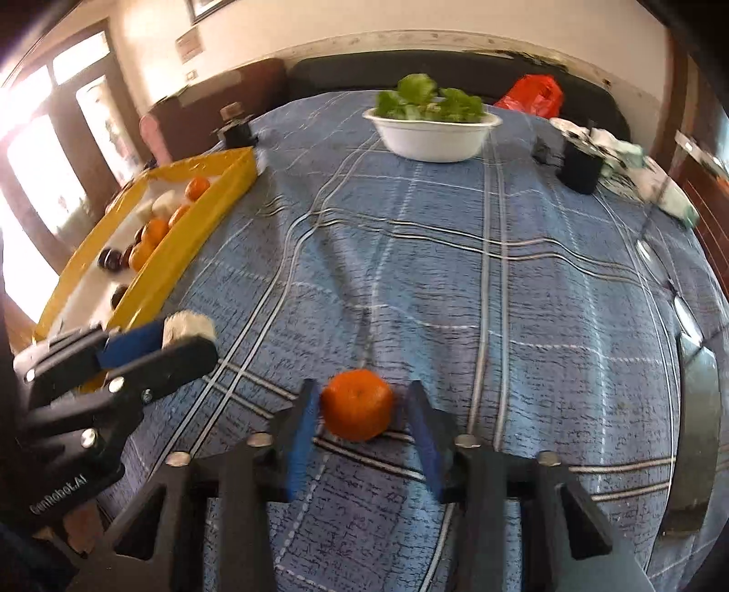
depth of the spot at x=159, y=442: 13 centimetres
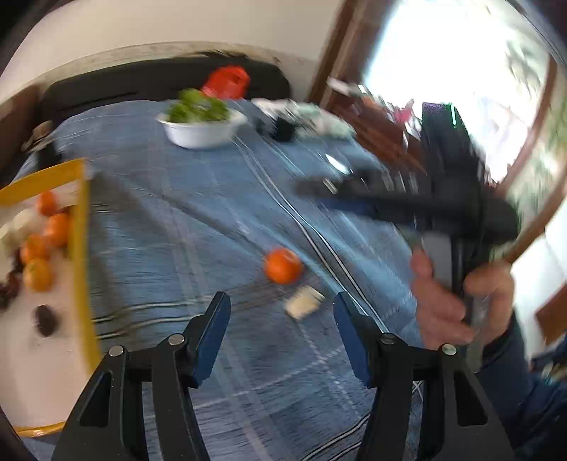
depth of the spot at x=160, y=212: 22 centimetres
